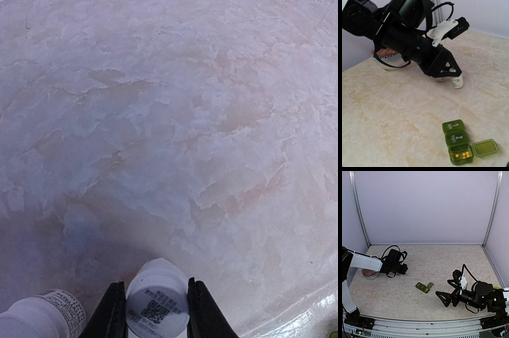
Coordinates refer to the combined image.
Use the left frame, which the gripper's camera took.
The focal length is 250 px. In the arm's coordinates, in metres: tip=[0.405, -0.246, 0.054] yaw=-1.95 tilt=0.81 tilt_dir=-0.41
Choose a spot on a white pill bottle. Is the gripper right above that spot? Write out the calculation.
White pill bottle: pixel (157, 307)
Where the gripper would land: (156, 292)
Offset right in the image ≈ -0.001 m
Offset up in the image ≈ -0.004 m
Image right, in the arm's axes = (cos(yaw), sin(yaw)) = (cos(-1.95), sin(-1.95)) = (-0.370, -0.929)
Image up, in the arm's axes = (-sin(yaw), cos(yaw)) = (0.929, -0.370)
Move = offset right × image right + offset up × image up = -0.001 × (-0.370, -0.929) + (-0.004) × (0.929, -0.370) = (-0.003, 0.002) m
Goal = tip + move = (0.405, -0.246) + (-0.003, 0.002) = (0.402, -0.244) m
Length of the move = √((-0.003)² + 0.002²) = 0.004 m
Lined up (within 0.02 m)? 0.004 < 0.02, so yes
